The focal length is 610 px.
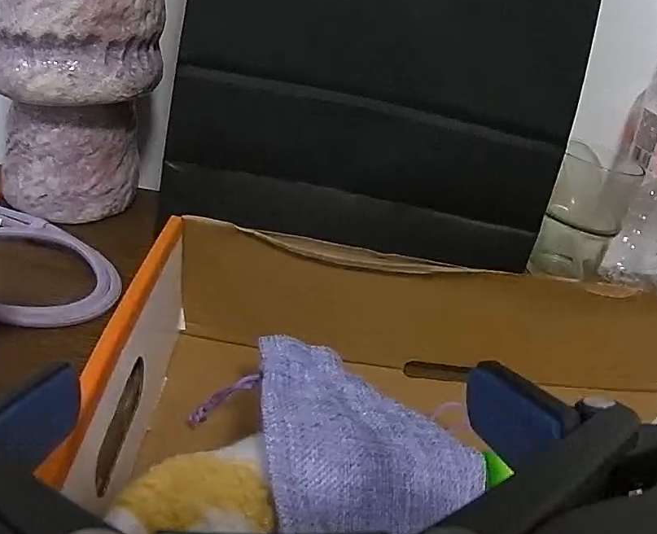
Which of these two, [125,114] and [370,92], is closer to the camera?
[370,92]

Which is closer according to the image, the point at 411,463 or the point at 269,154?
the point at 411,463

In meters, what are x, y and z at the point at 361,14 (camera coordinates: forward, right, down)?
(0.348, 0.022, -0.153)

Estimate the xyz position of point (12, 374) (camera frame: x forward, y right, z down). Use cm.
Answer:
(27.4, -15.8, 5.7)

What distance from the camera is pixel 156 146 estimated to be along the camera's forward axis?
48.1cm

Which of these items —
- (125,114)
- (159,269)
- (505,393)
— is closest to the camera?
(505,393)

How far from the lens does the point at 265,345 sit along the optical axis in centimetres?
26.6

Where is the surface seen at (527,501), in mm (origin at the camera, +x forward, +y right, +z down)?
(72, 26, 31)

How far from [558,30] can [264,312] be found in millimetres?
245

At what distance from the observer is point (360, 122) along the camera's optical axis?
37.7 cm

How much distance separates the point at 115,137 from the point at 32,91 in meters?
0.078

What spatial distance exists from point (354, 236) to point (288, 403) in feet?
0.655

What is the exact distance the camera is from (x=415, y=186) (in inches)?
15.50

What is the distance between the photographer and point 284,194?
0.397m

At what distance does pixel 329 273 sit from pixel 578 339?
0.154 meters

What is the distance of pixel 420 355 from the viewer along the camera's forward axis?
13.39 inches

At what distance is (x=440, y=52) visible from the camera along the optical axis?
35.5 cm

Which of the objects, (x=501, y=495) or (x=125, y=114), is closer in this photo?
(x=501, y=495)

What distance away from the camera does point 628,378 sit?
13.87 inches

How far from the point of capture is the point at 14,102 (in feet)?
1.258

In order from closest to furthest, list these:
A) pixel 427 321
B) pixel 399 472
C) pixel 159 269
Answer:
pixel 399 472 < pixel 159 269 < pixel 427 321

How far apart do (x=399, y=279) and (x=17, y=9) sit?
28.9 cm

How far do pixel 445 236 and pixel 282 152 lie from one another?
12.3 centimetres
